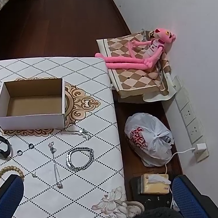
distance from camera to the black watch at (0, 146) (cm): 42
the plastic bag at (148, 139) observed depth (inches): 31
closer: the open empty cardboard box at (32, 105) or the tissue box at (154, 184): open empty cardboard box
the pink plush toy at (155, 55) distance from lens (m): 0.83
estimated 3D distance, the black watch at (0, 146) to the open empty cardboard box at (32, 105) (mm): 151
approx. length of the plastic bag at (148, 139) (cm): 32
